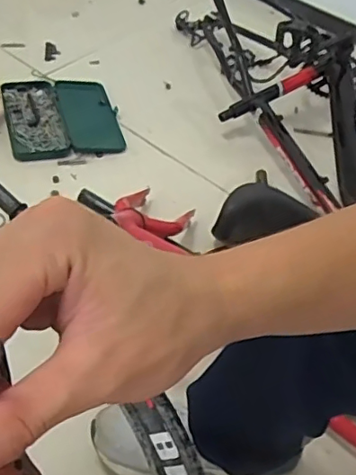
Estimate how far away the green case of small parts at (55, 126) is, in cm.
125.0
